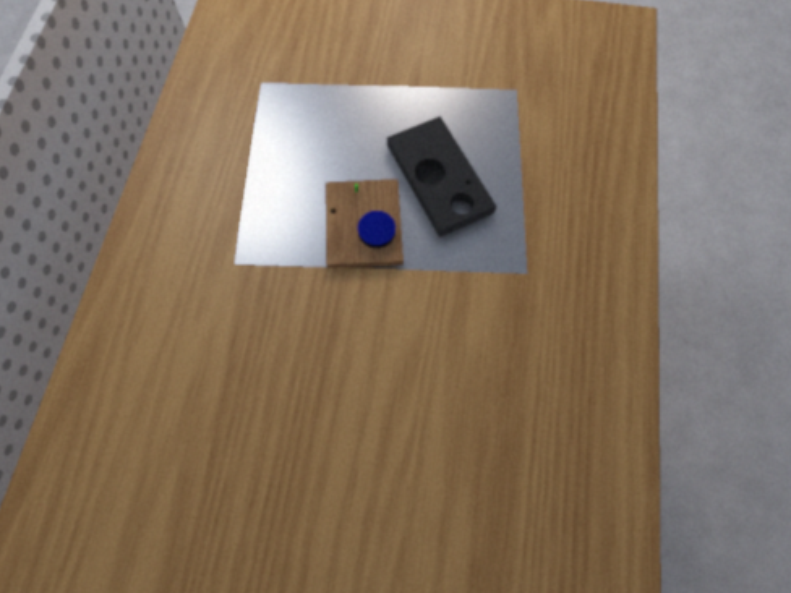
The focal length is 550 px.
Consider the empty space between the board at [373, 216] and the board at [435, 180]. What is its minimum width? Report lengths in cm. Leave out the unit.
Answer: 1.2
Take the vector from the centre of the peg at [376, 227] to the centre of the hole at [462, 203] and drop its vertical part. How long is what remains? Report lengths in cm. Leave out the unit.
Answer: 11.1
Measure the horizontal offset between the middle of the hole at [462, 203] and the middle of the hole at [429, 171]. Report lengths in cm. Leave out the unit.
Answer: 6.0
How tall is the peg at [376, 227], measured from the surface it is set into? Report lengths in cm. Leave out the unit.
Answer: 1.1
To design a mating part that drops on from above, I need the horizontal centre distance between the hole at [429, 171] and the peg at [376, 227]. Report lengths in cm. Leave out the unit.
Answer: 10.4
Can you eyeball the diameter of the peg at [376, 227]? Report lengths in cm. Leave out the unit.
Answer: 4.7
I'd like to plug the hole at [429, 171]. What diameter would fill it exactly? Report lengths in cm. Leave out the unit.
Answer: 3.9
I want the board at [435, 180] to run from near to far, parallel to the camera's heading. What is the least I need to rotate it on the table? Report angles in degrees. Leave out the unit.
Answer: 28
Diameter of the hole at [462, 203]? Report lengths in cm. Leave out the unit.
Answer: 3.0
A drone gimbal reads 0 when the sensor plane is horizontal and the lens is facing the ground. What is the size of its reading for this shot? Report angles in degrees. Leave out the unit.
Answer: 21
